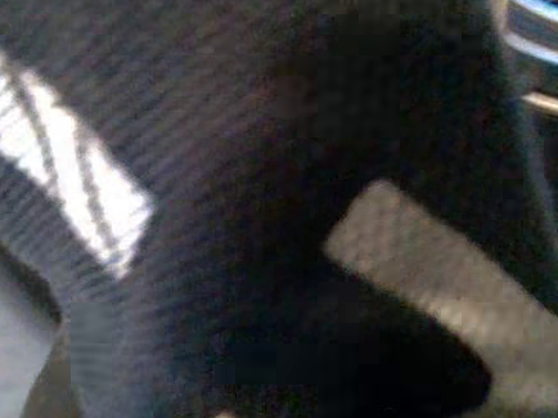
how far away is point x=441, y=336 from the camera in this shot
Give it in mm. Tell me briefly.
=> Point x=441, y=336 sits about 59 millimetres away.
Give the depth of point x=109, y=19 relative to the camera. Give it in mm. Tell me briefly.
=> Depth: 53 millimetres.
How far back from the lens is point x=376, y=30 (mm)? Tell me briefly.
=> Looks like 57 millimetres.
